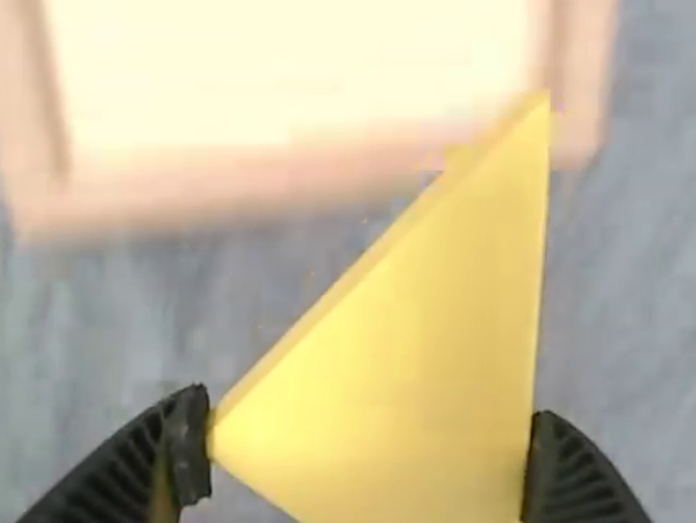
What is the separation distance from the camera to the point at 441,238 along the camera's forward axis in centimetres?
11.2

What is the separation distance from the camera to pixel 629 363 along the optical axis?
0.675 feet

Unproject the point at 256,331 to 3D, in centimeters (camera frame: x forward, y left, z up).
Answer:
(17.4, 2.2, -1.7)

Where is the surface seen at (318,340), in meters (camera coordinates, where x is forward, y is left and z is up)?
(0.113, 0.005, -0.012)

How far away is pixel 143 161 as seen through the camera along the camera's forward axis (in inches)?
5.92

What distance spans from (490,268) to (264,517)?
0.376 feet

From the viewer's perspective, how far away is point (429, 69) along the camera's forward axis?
0.158 metres

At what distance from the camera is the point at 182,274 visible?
164 mm

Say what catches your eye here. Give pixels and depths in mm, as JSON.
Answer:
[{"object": "yellow triangle", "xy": [420, 368], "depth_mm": 113}]

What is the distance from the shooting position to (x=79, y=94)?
14.3 cm

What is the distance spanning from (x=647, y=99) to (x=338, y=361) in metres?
0.109

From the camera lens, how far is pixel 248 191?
152mm

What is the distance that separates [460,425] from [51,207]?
8.9 centimetres

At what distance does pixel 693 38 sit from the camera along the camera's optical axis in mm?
174

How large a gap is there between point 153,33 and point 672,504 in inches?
7.94

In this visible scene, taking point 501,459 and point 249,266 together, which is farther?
point 249,266

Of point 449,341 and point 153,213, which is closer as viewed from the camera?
point 449,341
